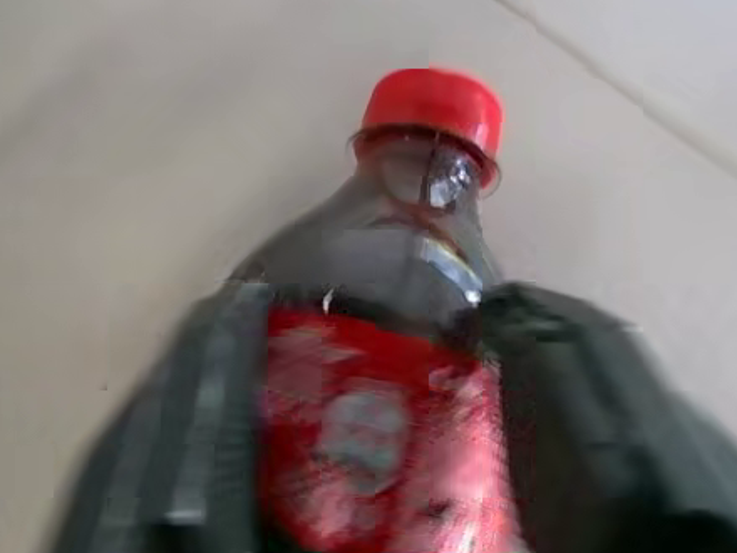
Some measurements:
- Depth reading at point (x=372, y=548)? Measure in inches.
- 3.3 in
- Give the depth of point (x=309, y=476) relative to the camera. Measure in inches.
- 3.4 in
- Locate a small cola bottle with one point. Answer "none" if you can't see it.
- (x=429, y=215)
